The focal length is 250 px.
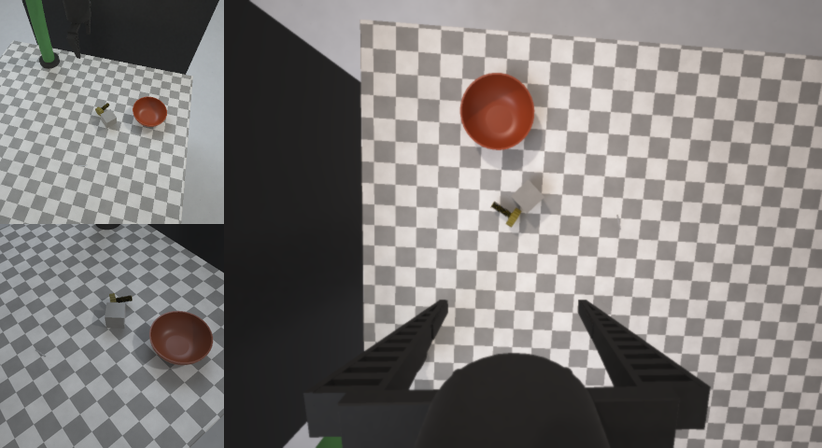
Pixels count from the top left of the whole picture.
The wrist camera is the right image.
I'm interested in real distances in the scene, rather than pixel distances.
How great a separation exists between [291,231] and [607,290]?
0.699 meters

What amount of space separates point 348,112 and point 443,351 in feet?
2.289

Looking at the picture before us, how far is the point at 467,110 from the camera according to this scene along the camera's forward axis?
0.454 m

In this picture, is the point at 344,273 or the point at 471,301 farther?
the point at 344,273

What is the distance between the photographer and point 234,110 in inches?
16.80

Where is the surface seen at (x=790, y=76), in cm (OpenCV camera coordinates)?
(52.4, -28.8, 48.8)

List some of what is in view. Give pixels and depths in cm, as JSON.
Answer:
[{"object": "block", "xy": [528, 196], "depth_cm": 45.6}, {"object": "bowl", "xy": [497, 111], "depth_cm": 47.7}, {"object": "bolt", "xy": [506, 213], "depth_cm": 47.7}]

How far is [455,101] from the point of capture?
0.476m

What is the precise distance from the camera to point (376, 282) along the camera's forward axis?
51.1 centimetres

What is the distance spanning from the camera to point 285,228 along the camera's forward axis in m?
0.533

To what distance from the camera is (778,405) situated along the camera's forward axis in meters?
0.568

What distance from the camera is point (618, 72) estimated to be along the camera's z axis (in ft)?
1.569

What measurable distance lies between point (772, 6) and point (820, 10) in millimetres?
259

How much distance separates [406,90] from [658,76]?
484mm

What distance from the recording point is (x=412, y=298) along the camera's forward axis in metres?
0.517

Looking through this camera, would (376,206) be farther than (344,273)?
No

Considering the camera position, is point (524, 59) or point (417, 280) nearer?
point (524, 59)

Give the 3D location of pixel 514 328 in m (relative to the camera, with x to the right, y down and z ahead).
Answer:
(-0.019, 0.224, 0.530)
